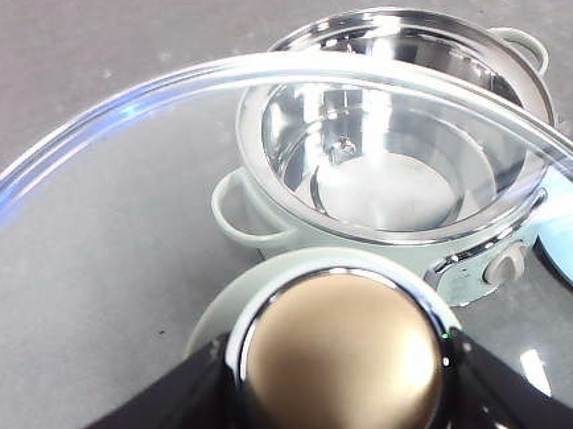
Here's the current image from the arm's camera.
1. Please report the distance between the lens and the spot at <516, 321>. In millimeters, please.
480 millimeters
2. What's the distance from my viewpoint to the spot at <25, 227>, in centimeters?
58.3 centimeters
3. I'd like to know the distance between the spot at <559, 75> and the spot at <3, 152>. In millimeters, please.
589 millimeters
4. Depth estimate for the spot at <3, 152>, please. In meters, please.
0.640 meters
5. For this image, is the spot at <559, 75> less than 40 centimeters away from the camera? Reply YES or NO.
NO
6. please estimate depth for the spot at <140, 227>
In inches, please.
22.5 inches
